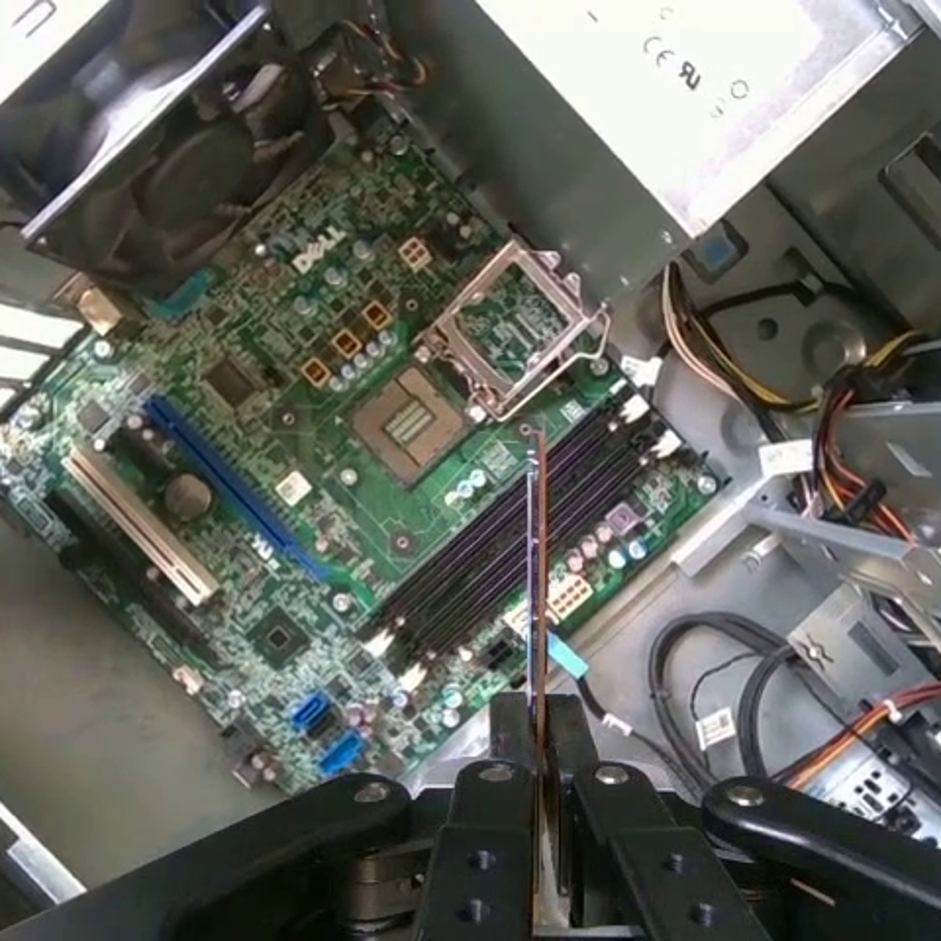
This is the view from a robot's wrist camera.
how far away is the motherboard from the camera in this shot
1) 169 mm 2) 348 mm
-> 2) 348 mm
What is the depth value of the processor chip at pixel (408, 422)?
1) 903 mm 2) 214 mm 3) 346 mm 4) 559 mm
-> 3) 346 mm
Is the breadth of the processor chip at pixel (408, 422) smaller than 19 mm?
1) No 2) Yes
-> 1) No
